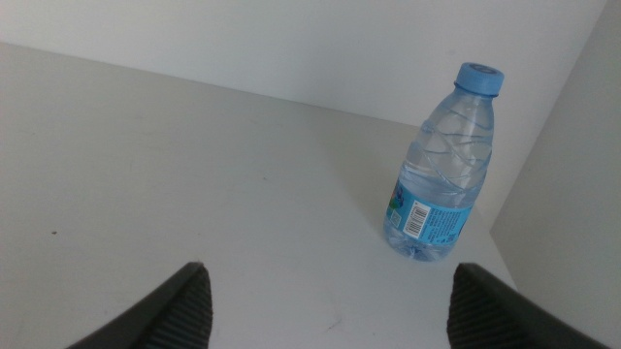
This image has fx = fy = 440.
Operator: The blue cap is the target. How far do I shift sideways and vertically to align (cm)?
Robot: 11.4 to the right, then 2.4 up
Operator: What's the camera's distance to the blue cap (cm)? Leave out the unit.
Robot: 31.7
